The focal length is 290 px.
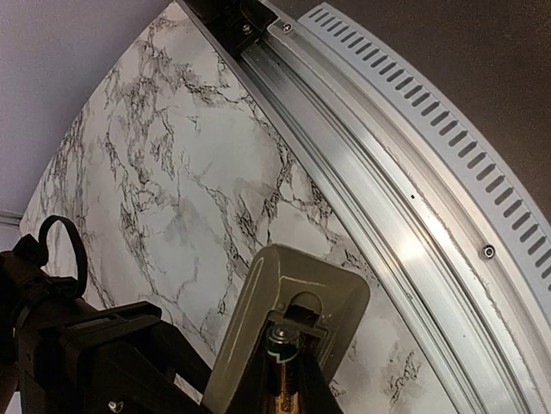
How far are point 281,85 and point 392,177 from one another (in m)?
0.135

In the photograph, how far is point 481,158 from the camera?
0.173 metres

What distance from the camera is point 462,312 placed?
164 mm

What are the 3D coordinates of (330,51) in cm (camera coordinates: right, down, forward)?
(4.6, -15.0, 24.0)

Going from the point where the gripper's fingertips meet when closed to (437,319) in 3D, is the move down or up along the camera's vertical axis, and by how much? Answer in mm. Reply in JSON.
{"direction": "down", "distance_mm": 20}

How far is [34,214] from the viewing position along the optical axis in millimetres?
514

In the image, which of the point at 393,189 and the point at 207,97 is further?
the point at 207,97

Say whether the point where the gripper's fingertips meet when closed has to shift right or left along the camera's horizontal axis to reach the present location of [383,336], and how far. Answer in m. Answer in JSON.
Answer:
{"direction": "right", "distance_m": 0.072}

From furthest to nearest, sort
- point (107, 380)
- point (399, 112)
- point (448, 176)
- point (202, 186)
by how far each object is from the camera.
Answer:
point (202, 186)
point (399, 112)
point (448, 176)
point (107, 380)

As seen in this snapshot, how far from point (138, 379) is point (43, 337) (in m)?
0.043

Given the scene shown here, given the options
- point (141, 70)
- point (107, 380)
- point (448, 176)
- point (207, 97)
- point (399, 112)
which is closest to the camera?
point (107, 380)

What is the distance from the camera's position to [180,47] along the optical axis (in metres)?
0.344

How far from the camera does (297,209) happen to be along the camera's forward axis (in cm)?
23.0

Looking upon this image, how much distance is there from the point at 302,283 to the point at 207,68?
300mm

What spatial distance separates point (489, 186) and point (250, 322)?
0.595 ft

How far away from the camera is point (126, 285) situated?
31.0 cm

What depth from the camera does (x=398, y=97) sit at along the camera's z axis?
0.207m

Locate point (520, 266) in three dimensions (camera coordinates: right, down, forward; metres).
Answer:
(0.164, 0.037, 0.150)

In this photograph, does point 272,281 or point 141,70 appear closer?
point 272,281

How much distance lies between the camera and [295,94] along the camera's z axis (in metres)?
0.249

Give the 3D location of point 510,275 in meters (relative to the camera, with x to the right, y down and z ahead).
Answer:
(0.157, 0.043, 0.153)

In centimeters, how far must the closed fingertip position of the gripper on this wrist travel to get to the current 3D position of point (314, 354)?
1.4

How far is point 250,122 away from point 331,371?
0.735ft

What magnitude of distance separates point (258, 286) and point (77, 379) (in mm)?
88

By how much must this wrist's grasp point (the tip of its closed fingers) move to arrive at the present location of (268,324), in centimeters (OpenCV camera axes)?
(-0.6, -1.2, 0.9)

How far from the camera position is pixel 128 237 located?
1.048 ft

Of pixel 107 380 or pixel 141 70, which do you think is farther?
pixel 141 70
